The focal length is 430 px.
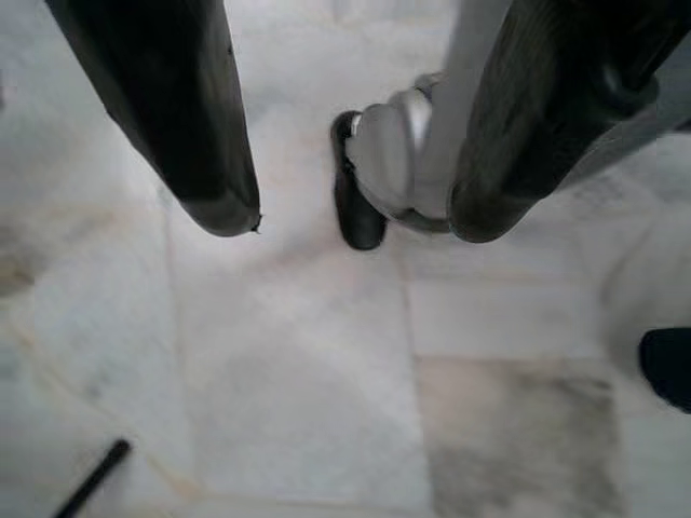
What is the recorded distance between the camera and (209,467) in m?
0.60

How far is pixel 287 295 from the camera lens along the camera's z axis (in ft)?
2.00

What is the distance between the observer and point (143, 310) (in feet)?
1.95

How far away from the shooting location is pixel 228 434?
23.64 inches

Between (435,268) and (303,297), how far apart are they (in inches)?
7.52

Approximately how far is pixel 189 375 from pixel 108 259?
19.5 centimetres

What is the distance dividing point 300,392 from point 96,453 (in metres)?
0.29

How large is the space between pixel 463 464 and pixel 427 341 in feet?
0.62

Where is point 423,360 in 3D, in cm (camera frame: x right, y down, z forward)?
(11.0, 13.5, 61.9)

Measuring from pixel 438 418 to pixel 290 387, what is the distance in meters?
0.22

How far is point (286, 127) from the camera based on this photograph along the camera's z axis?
23.84 inches

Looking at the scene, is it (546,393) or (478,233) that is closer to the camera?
(478,233)

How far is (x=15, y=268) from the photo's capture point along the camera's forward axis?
584 mm

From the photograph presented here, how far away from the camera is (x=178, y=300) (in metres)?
0.60

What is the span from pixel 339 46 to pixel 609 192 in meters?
0.45

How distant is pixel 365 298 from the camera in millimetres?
613

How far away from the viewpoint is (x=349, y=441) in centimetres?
61.0

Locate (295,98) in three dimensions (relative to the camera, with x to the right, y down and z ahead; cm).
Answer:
(-7.2, -23.6, 60.6)

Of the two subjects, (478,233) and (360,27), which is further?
(360,27)

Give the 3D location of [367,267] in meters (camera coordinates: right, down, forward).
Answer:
(0.029, 0.000, 0.613)
